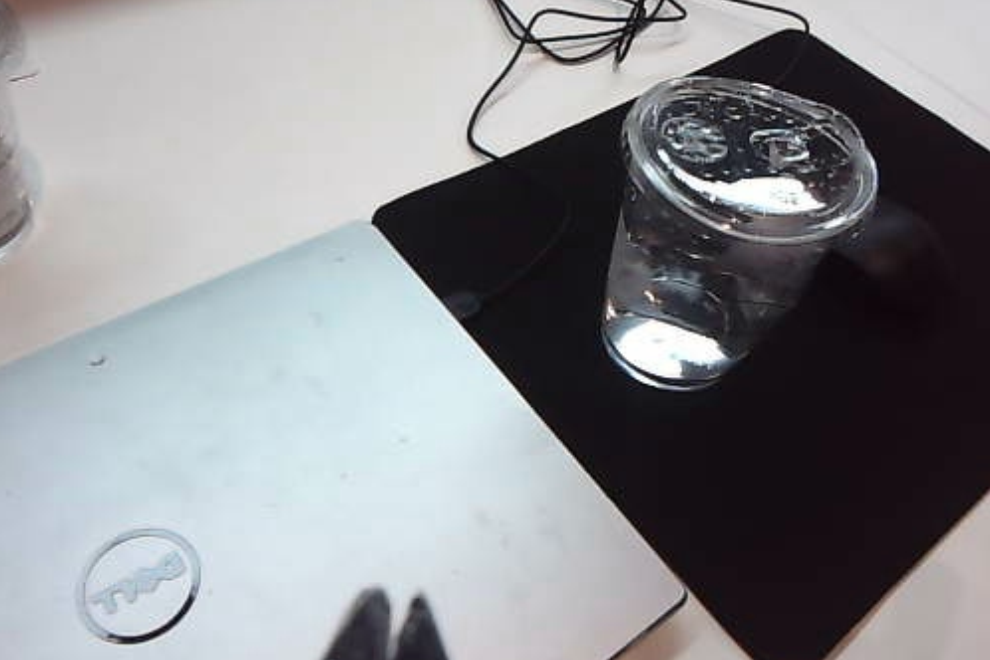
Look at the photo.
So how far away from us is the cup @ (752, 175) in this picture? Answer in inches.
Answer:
13.2 inches
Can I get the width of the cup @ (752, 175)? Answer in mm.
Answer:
80 millimetres
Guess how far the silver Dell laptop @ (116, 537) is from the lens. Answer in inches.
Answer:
12.8 inches
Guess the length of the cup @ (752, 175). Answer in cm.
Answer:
12.8 centimetres
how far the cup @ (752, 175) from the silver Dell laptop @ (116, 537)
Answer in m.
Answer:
0.266 metres
